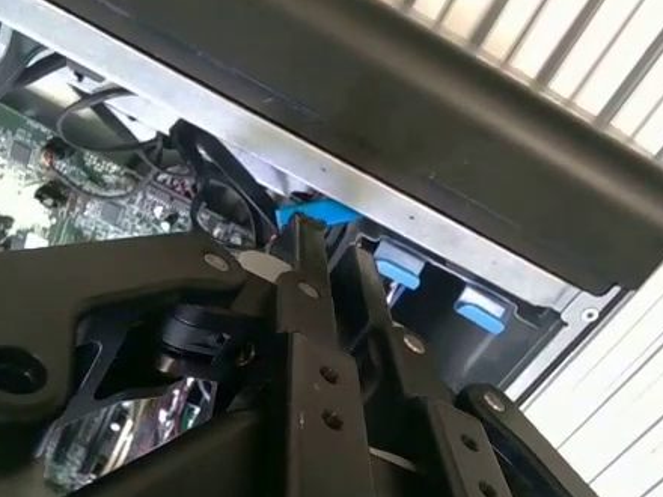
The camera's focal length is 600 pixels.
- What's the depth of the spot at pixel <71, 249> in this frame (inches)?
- 3.7 inches
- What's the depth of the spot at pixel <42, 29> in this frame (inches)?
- 6.1 inches
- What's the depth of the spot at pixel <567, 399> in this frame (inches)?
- 15.6 inches
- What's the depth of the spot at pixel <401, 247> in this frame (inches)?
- 7.4 inches
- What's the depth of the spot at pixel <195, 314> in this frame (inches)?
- 4.2 inches
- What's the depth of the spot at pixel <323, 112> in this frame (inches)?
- 6.2 inches
